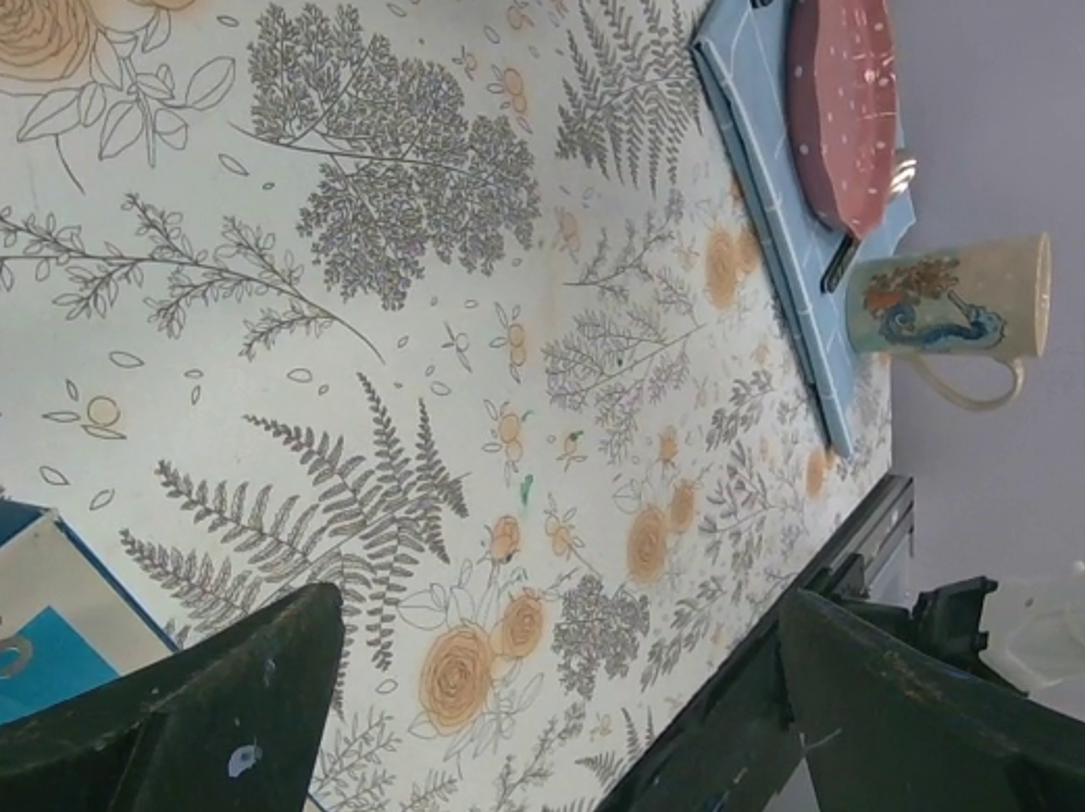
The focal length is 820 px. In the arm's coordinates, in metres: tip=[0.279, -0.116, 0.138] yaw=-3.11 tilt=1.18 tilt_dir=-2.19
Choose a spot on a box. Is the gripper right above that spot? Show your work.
Box: at (26, 625)
Going straight down, the gripper lands at: (189, 559)
Gap right in the picture ~ -0.054 m
Gap up in the picture ~ -0.005 m
Picture right, in the arm's axes = (cos(yaw), sin(yaw)) = (cos(-3.11), sin(-3.11)) = (-1.000, -0.032)
Picture up, in the arm's axes = (-sin(yaw), cos(yaw)) = (0.032, -1.000)
Move = gap right * picture right + gap up * picture up = -0.054 * (-1.000, -0.032) + (-0.005) * (0.032, -1.000) = (0.054, 0.007) m
Goal = tip + move = (0.279, -0.116) + (0.054, 0.007) = (0.333, -0.109) m
Distance to move = sqrt(0.054**2 + 0.007**2) = 0.054 m
Lined up (within 0.02 m)? 0.054 >= 0.02, so no
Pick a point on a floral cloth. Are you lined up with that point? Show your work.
Floral cloth: at (377, 300)
Going straight down, the gripper lands at: (189, 559)
Gap right in the picture ~ 0.065 m
Gap up in the picture ~ 0.079 m
Picture right, in the arm's axes = (cos(yaw), sin(yaw)) = (cos(-3.11), sin(-3.11)) = (-1.000, -0.032)
Picture up, in the arm's axes = (-sin(yaw), cos(yaw)) = (0.032, -1.000)
Move = gap right * picture right + gap up * picture up = 0.065 * (-1.000, -0.032) + 0.079 * (0.032, -1.000) = (-0.062, -0.081) m
Goal = tip + move = (0.279, -0.116) + (-0.062, -0.081) = (0.217, -0.197) m
Distance to move = sqrt((-0.062)**2 + (-0.081)**2) = 0.102 m
Lined up (within 0.02 m)? 0.102 >= 0.02, so no
